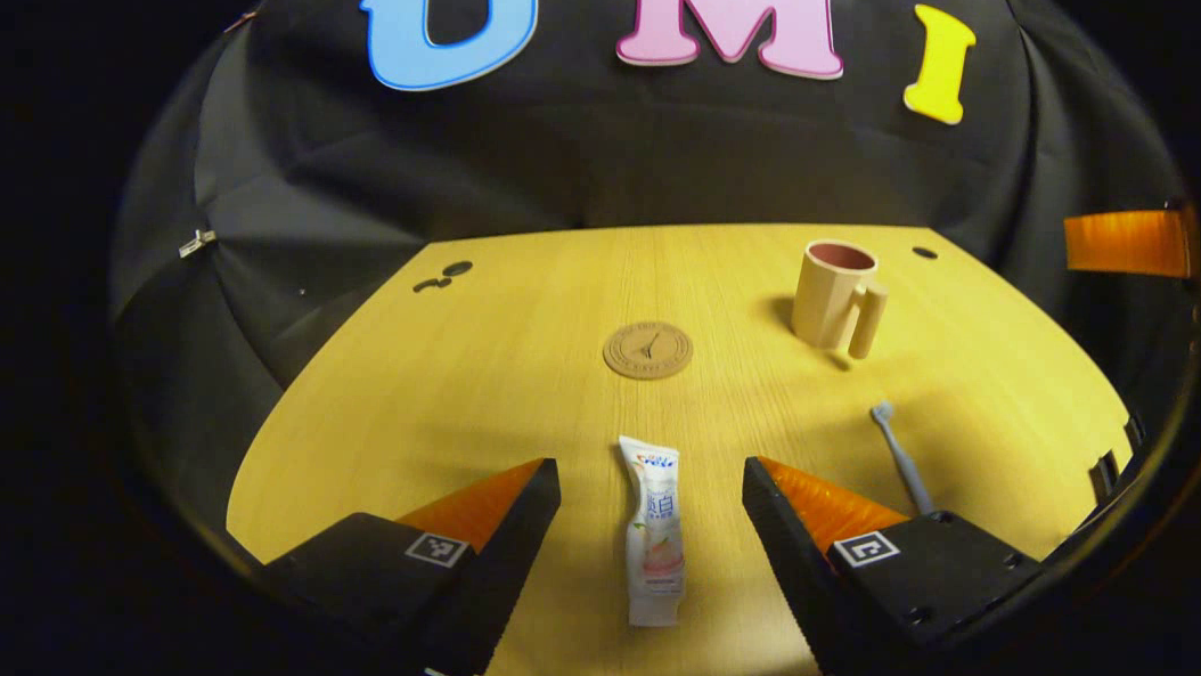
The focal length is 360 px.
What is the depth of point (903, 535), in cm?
6.3
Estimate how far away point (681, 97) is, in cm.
46.0
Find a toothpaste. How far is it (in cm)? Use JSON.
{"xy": [655, 530], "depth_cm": 19.1}
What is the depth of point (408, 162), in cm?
47.2
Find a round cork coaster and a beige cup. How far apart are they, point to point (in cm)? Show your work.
Round cork coaster: at (650, 348), depth: about 36.2 cm
Beige cup: at (838, 293), depth: about 31.1 cm
Offset across the image: about 18.7 cm
Depth offset = 36.2 - 31.1 = 5.1 cm
Straight-line distance = sqrt(offset across the image^2 + depth offset^2) = sqrt(18.7^2 + 5.1^2) = 19.4 cm
